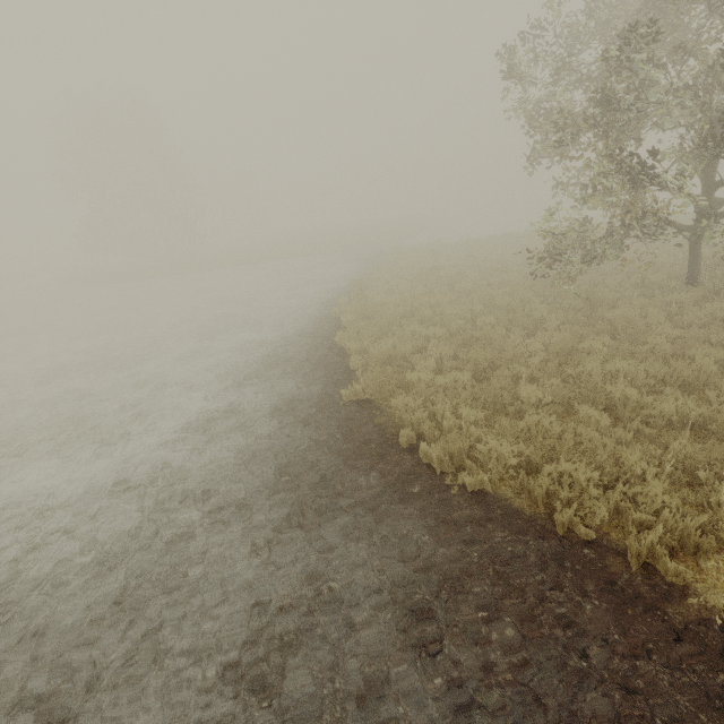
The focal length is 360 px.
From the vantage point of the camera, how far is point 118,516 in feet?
18.2

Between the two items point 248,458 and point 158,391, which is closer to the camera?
point 248,458

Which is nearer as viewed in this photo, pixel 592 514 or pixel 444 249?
pixel 592 514

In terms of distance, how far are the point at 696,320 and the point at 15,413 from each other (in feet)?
56.0

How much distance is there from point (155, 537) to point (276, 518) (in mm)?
1713

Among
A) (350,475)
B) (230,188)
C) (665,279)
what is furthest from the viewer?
(230,188)

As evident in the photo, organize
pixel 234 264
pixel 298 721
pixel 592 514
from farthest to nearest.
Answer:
1. pixel 234 264
2. pixel 592 514
3. pixel 298 721

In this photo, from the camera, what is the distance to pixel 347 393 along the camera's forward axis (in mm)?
7602

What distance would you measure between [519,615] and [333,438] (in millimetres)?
3814

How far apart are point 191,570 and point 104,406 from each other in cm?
677

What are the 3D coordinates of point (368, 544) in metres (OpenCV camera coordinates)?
(0.08, 2.24, 4.43)

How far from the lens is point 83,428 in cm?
839

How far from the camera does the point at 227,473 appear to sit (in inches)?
239

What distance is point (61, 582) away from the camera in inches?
181

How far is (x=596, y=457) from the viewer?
14.8 ft

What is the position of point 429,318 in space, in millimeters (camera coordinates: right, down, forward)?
(1974, -1277, 10617)

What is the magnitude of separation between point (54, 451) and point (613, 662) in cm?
972

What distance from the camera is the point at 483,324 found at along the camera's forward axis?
9.58 metres

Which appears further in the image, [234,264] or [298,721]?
[234,264]

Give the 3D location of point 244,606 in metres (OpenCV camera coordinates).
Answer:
(-1.28, 2.68, 3.96)

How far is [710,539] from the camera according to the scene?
344 centimetres
